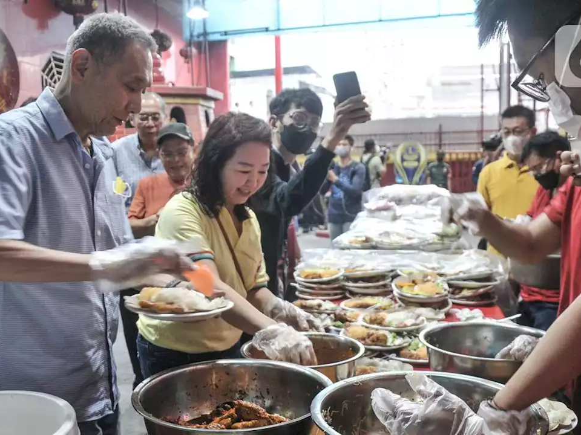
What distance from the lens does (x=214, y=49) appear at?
10380 mm

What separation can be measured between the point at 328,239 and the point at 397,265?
6316 mm

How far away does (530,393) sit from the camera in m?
1.10

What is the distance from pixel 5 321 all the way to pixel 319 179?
1.57 m

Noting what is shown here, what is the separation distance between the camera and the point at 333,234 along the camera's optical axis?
22.4 ft

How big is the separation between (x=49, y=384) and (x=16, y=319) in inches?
7.7

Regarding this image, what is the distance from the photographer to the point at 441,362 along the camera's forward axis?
149 cm

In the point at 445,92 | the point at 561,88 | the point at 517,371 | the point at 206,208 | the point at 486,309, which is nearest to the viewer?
the point at 561,88

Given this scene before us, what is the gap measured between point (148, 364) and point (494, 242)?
4.55 feet

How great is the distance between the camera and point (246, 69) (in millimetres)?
15013

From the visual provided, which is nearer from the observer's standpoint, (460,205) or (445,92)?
(460,205)

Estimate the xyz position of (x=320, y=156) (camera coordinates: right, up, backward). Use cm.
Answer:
(14, 29, -252)

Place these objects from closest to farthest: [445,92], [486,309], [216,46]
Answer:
[486,309]
[216,46]
[445,92]

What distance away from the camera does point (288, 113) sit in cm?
290

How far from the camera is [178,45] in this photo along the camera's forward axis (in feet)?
30.6

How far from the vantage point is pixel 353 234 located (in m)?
4.58

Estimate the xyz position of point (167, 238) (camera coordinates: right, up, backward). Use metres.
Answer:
(-0.42, -0.07, -1.77)

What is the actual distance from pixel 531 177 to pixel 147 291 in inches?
125

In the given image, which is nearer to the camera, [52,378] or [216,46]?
[52,378]

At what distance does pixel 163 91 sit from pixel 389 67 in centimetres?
1417

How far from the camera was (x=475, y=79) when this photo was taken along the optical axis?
842 inches

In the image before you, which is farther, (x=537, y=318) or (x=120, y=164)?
(x=120, y=164)

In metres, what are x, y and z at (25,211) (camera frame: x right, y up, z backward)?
(-0.63, 0.01, -1.21)
